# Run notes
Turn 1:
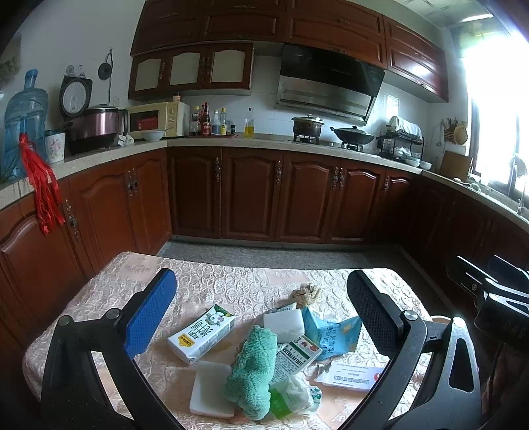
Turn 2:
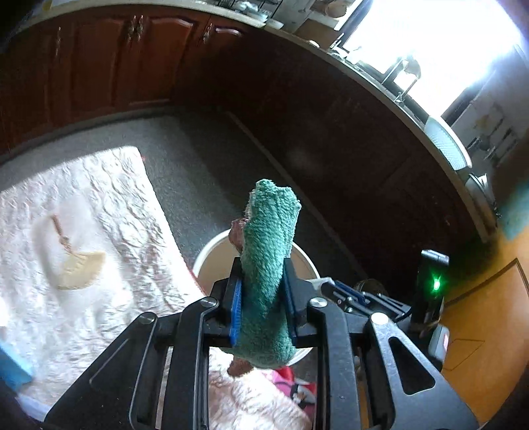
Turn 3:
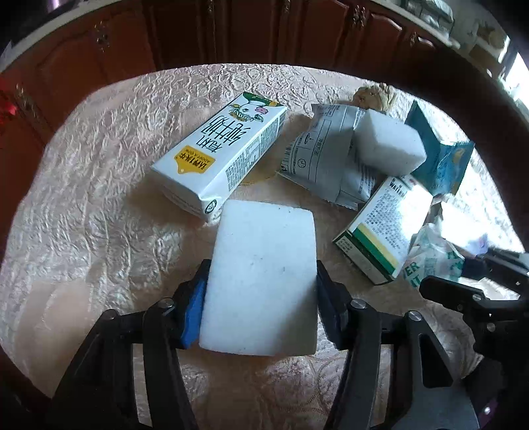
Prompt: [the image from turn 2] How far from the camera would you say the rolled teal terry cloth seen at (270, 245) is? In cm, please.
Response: 11.2 cm

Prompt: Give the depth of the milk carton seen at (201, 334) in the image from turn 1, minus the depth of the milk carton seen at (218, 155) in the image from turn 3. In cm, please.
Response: 14.9 cm

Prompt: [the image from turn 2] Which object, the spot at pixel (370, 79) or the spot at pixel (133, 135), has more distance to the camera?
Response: the spot at pixel (370, 79)

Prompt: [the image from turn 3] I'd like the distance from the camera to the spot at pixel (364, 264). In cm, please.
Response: 12.2 cm

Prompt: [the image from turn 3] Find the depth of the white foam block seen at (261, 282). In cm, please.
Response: 9.3 cm

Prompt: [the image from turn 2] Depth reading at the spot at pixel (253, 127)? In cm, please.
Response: 134.8 cm

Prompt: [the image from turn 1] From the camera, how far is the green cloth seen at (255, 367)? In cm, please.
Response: 19.7 cm

